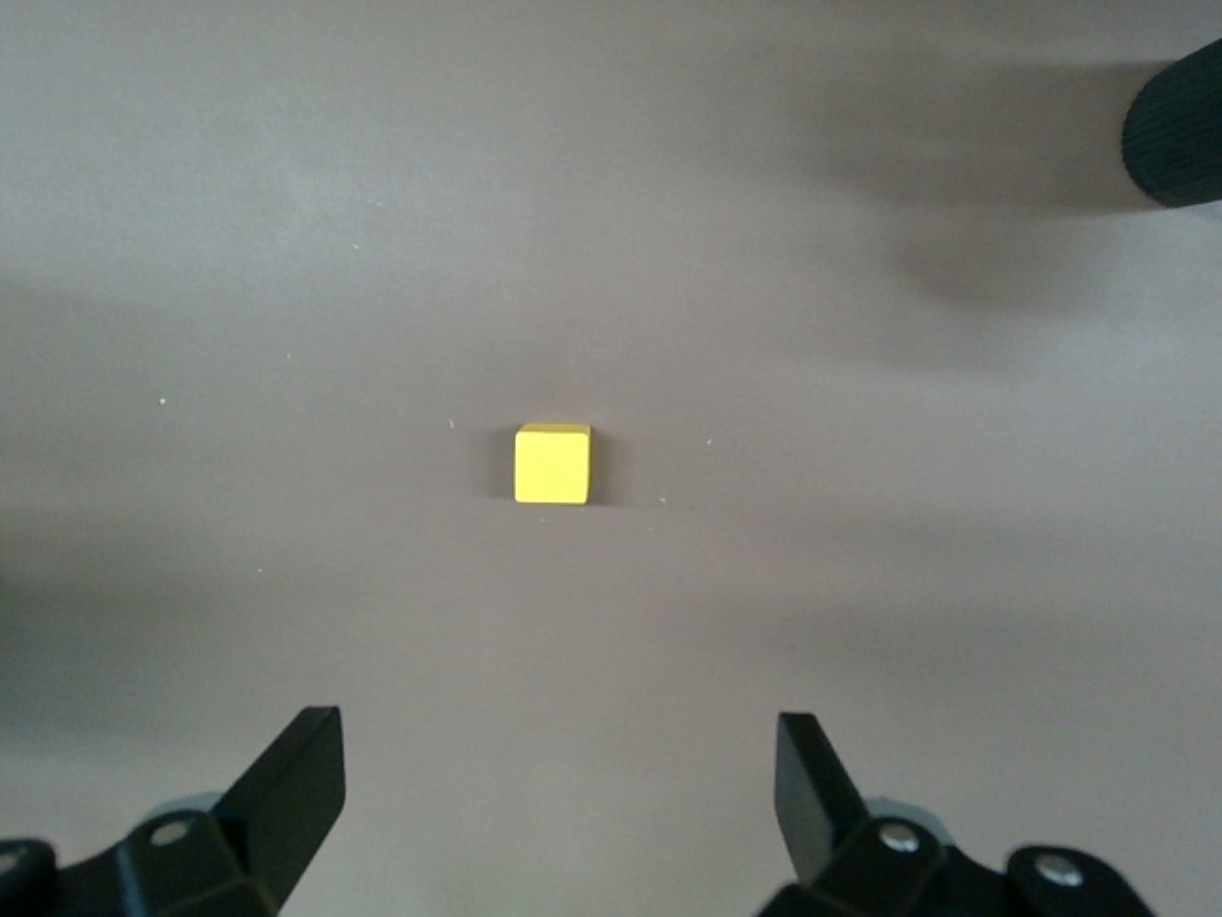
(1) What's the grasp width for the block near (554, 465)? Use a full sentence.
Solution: The span of the block near (554, 465) from edge to edge is 5.4 cm.
